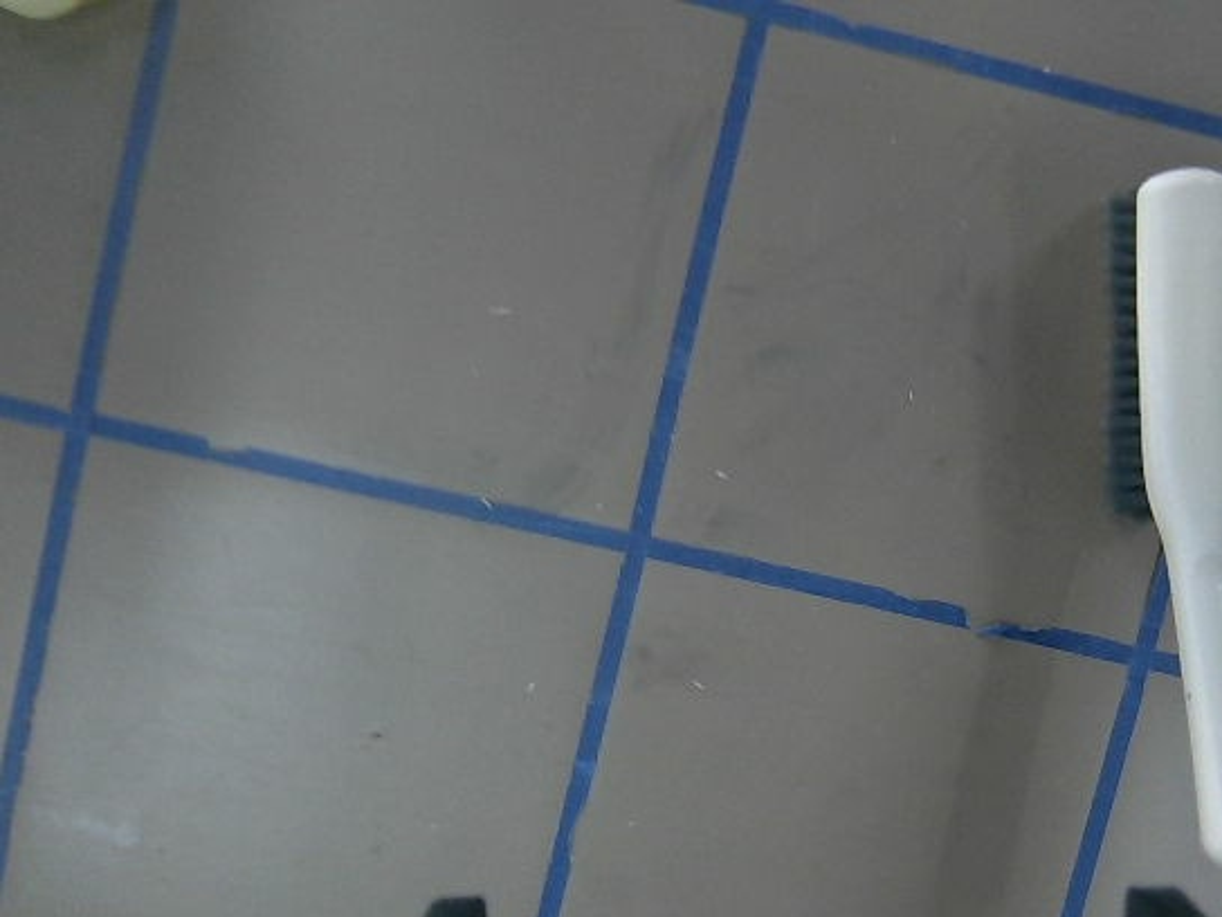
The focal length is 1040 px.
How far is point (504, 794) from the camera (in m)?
0.47
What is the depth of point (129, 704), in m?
0.46
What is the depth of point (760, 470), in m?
0.46
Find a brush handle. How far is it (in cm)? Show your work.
Position in the image: (1184, 207)
Edges: (1178, 172), (1219, 863)
Size in pixels = √((1219 - 1178)² + (863 - 172)²) = 692 px
Actual size ≈ 26.9 cm
Depth = focal length × actual size / size in pixels = 1040 × 26.9 / 692 = 40.4 cm
